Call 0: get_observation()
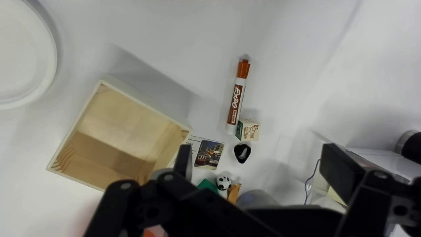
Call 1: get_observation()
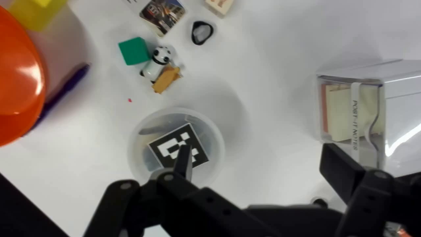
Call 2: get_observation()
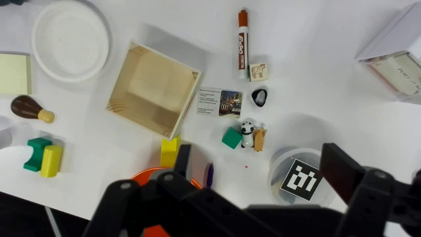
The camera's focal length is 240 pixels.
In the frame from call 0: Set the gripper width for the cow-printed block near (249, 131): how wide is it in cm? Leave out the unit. 3.6
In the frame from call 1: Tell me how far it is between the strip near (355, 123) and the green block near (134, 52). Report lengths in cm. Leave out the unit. 28.6
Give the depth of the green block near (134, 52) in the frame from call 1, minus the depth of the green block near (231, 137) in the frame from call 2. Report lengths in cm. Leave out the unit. -14.2
